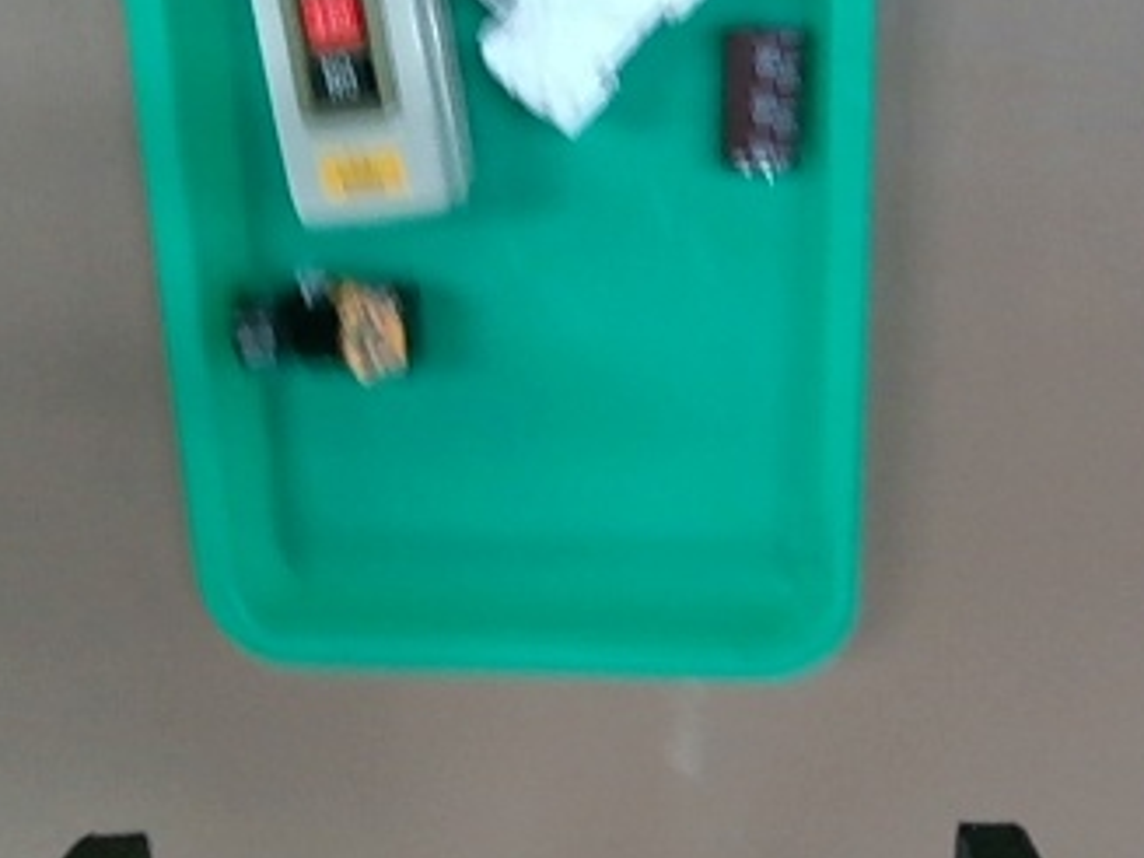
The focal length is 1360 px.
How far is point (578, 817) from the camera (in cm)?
60.3
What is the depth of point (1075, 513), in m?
0.539
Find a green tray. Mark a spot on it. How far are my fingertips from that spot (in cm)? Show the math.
Where the fingertips would meet: at (562, 854), depth ≈ 16.4 cm
Green tray: at (610, 474), depth ≈ 54.9 cm
Forward = object depth - fingertip depth = 54.9 - 16.4 = 38.5 cm
Right of the fingertips ≈ -0.5 cm
Down from the fingertips ≈ -0.8 cm
Straight-line distance = √(forward² + right² + down²) = √(38.5² + (-0.5)² + (-0.8)²) = 38.5 cm
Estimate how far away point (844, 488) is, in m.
0.512
